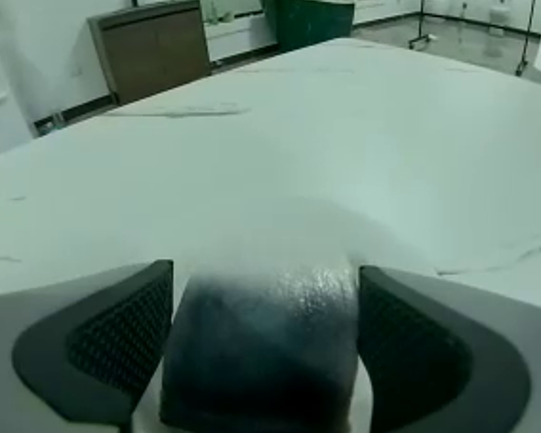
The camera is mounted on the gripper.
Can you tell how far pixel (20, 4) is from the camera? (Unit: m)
1.266 m
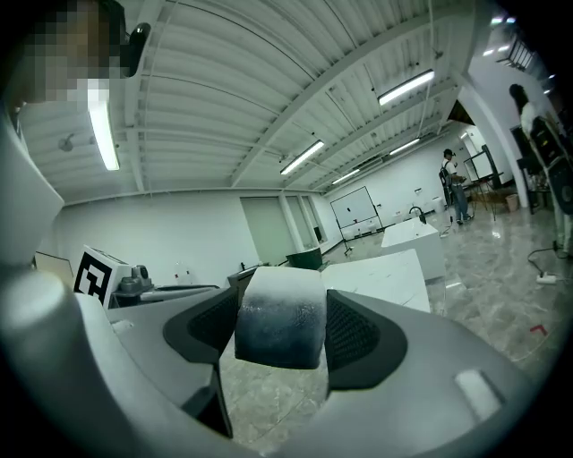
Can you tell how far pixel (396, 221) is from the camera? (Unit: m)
4.150 m
